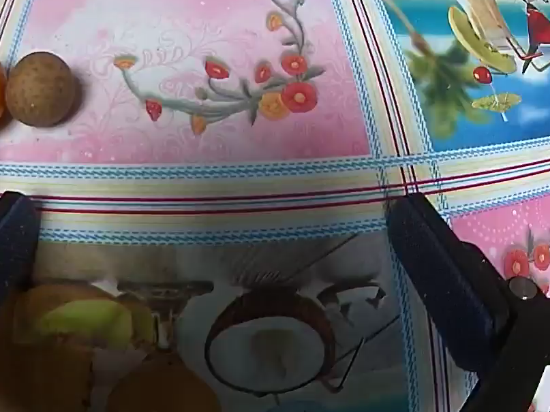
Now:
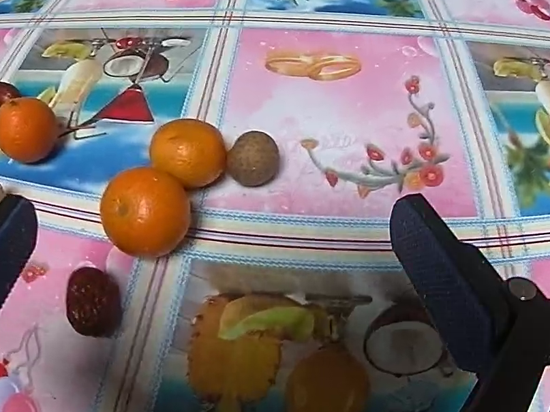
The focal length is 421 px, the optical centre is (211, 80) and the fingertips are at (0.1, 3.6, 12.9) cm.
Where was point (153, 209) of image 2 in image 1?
out of view
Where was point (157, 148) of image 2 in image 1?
out of view
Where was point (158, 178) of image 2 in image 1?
out of view
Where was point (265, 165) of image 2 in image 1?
[49, 100]
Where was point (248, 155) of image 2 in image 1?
[23, 88]
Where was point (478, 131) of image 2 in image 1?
[367, 32]
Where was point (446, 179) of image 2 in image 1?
[321, 101]
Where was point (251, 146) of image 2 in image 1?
[26, 76]
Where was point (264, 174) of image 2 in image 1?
[53, 111]
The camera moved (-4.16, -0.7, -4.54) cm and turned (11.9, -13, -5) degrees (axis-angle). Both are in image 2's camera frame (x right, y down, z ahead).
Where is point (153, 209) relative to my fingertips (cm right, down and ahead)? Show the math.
Same point in image 1: out of view, so can't triangulate
Estimated depth ≈ 13.6 cm
Right of the camera ≈ -2.0 cm
Down from the camera ≈ 4.4 cm
Offset = (right, down, depth) - fingertips = (-2.0, 4.4, 13.6) - (0.1, 3.6, 12.9) = (-2.1, 0.8, 0.7) cm
Would the fingertips close on that exact spot? maybe
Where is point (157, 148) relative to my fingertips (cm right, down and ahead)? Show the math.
Same point in image 1: out of view, so can't triangulate
Estimated depth ≈ 16.0 cm
Right of the camera = (x - centre x) × depth / focal length = (157 - 211) × 16.0 / 421 = -2.1 cm
Down from the camera = (y - centre y) × depth / focal length = (148 - 80) × 16.0 / 421 = 2.6 cm
Offset = (right, down, depth) - fingertips = (-2.1, 2.6, 16.0) - (0.1, 3.6, 12.9) = (-2.2, -1.0, 3.1) cm
Would the fingertips close on that exact spot? no
